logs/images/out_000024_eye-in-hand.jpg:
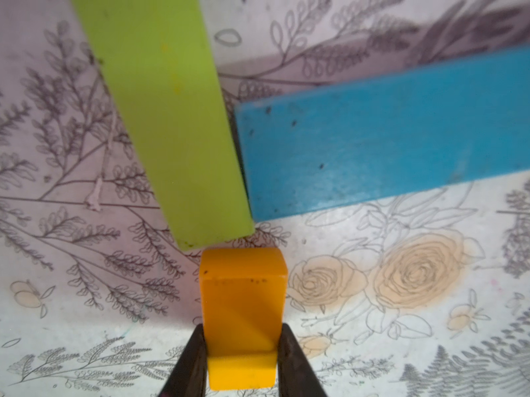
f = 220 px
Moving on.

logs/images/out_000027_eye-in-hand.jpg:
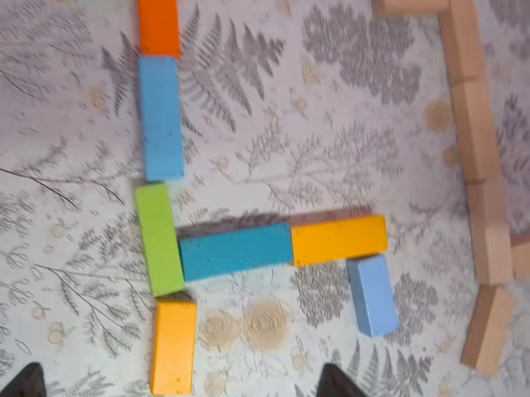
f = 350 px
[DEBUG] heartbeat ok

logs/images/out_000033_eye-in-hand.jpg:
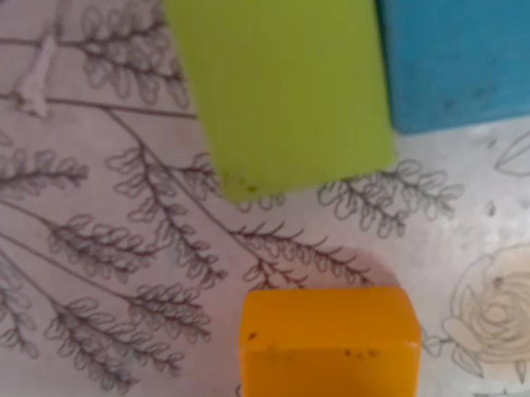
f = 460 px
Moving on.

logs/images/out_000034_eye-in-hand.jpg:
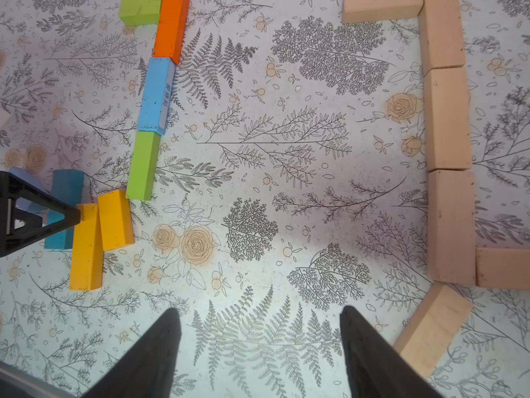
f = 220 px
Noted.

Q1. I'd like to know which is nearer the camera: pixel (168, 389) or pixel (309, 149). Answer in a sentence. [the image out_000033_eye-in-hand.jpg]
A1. Depth-wise, of pixel (168, 389) and pixel (309, 149), the nearer is pixel (309, 149).

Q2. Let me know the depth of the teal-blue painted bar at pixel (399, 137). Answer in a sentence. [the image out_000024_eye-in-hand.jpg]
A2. The distance from the camera to the teal-blue painted bar at pixel (399, 137) comes out to 58 millimeters.

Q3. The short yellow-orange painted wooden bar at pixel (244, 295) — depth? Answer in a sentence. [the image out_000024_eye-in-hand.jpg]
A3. The estimated depth of the short yellow-orange painted wooden bar at pixel (244, 295) from the camera is 72 millimeters.

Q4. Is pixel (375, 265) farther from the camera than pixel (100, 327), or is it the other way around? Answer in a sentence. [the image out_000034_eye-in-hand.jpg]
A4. Of pixel (375, 265) and pixel (100, 327), the one farther from the camera is pixel (100, 327).

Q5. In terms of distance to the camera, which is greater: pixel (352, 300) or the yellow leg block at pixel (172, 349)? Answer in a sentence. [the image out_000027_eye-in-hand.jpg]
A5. Of the two, pixel (352, 300) and the yellow leg block at pixel (172, 349), the farther is pixel (352, 300).

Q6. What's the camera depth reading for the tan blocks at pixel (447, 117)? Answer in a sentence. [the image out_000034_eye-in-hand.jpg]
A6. In camera coordinates, the tan blocks at pixel (447, 117) have a depth of 206 millimeters.

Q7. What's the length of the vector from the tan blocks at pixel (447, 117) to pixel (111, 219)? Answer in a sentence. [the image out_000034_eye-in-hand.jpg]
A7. The direct distance between the tan blocks at pixel (447, 117) and pixel (111, 219) works out to 354 millimeters.

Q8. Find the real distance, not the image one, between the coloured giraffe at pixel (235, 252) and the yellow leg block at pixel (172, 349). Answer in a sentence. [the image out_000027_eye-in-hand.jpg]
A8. The actual distance between the coloured giraffe at pixel (235, 252) and the yellow leg block at pixel (172, 349) is close to 78 millimeters.

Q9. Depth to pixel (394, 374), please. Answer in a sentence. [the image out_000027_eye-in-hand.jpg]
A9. The depth of pixel (394, 374) is 348 millimeters.

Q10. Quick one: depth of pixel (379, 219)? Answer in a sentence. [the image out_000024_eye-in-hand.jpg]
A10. From the lens, pixel (379, 219) is about 83 millimeters away.

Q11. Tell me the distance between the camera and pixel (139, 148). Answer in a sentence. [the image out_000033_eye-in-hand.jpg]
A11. Looking through the camera, pixel (139, 148) is about 73 millimeters away.

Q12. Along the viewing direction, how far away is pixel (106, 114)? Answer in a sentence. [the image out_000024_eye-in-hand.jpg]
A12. The depth of pixel (106, 114) is 57 millimeters.

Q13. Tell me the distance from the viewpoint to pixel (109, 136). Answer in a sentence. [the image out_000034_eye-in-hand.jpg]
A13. Pixel (109, 136) sits 279 millimeters from the camera.

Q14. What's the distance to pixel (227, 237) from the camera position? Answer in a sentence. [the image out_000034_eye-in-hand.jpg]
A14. Pixel (227, 237) has a depth from the camera of 239 millimeters.

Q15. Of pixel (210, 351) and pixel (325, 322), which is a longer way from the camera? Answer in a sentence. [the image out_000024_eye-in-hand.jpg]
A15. Of pixel (210, 351) and pixel (325, 322), the one with the larger depth is pixel (325, 322).

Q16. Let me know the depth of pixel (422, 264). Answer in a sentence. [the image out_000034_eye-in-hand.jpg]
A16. Looking through the camera, pixel (422, 264) is about 209 millimeters away.

